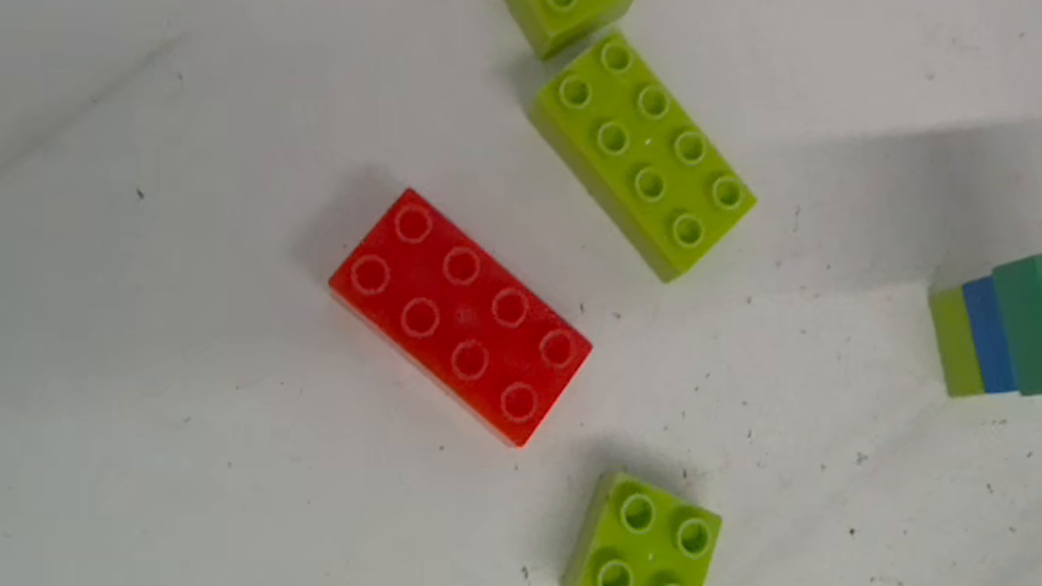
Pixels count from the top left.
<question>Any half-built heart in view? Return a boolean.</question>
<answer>False</answer>
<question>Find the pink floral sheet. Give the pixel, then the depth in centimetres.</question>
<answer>I'd need a view that shows the pink floral sheet, and this one doesn't.</answer>
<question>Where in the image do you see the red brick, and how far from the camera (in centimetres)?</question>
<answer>x=461, y=313, 25.3 centimeters</answer>
